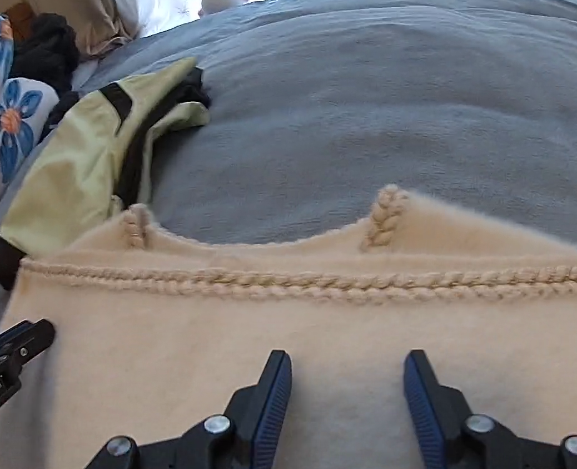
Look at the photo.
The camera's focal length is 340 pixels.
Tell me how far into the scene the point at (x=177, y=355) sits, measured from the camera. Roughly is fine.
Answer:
14 centimeters.
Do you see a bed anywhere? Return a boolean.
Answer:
True
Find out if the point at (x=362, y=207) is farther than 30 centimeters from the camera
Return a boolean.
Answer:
False
